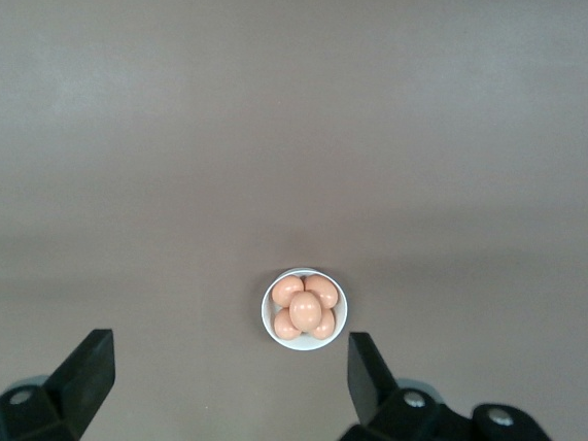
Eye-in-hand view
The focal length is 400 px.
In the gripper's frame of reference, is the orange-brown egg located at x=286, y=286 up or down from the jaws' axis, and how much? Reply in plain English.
In gripper coordinates, the vertical correction needed to align with the orange-brown egg located at x=286, y=286 is 11 centimetres down.
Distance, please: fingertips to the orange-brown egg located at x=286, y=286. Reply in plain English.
The gap from the gripper tips to the orange-brown egg located at x=286, y=286 is around 39 centimetres.
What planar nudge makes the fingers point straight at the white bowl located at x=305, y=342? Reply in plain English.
In the plane normal to the approach direction, the tool must move to align with the white bowl located at x=305, y=342 by 8 centimetres right and 19 centimetres down.
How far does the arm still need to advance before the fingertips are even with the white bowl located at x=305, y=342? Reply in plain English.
The gripper's remaining advance to be level with the white bowl located at x=305, y=342 is 38 centimetres.
